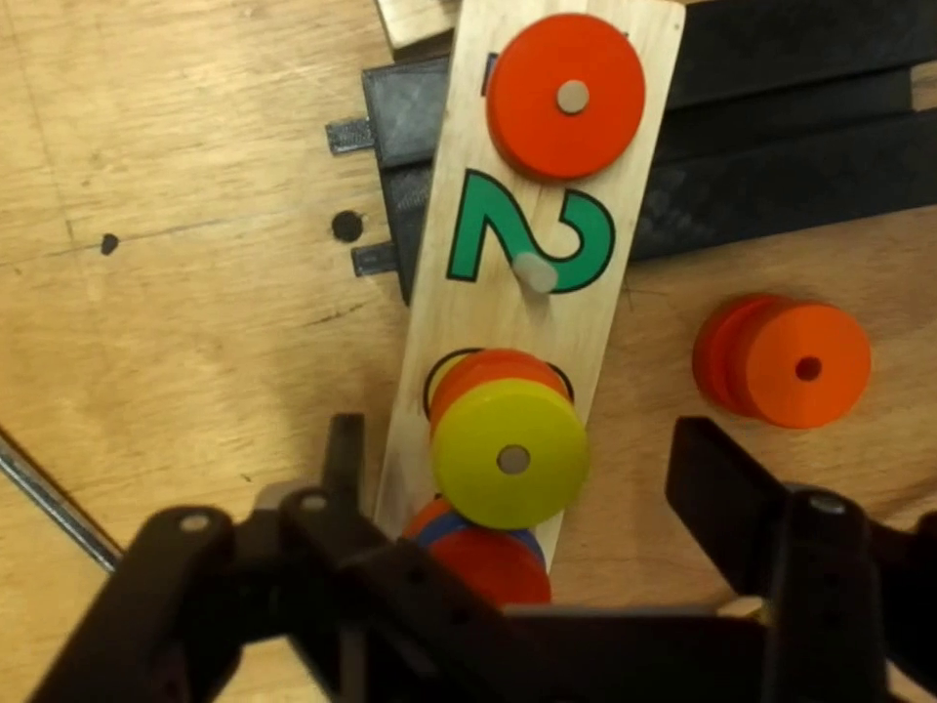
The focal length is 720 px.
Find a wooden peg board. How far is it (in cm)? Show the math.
Pixel: (470, 313)
Edges: (422, 249), (621, 283)
Apparent size = sqrt((621 - 422)^2 + (283 - 249)^2) = 202 px
True size: about 5.3 cm
Depth = focal length * true size / apparent size = 720 * 5.3 / 202 = 18.9 cm
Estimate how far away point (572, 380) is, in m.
0.193
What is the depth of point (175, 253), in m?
0.211
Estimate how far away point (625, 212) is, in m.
0.181
